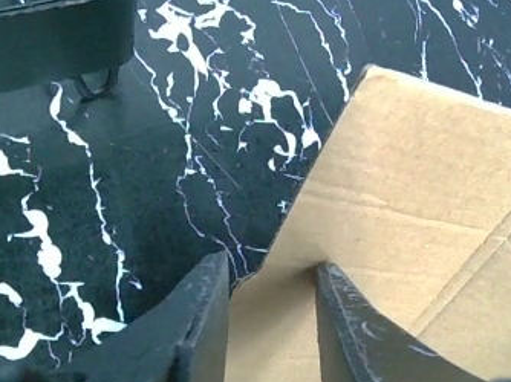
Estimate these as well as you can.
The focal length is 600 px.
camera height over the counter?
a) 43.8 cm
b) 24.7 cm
b)

